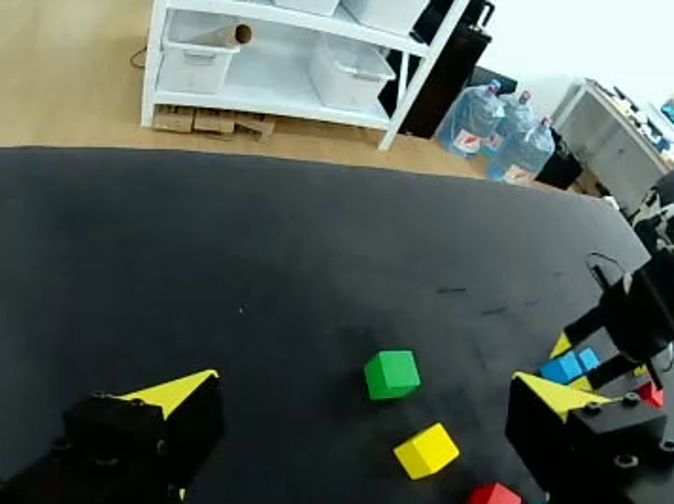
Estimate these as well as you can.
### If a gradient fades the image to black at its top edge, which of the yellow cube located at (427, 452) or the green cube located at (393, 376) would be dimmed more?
the green cube

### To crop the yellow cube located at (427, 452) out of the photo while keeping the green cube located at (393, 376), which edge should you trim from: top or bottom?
bottom

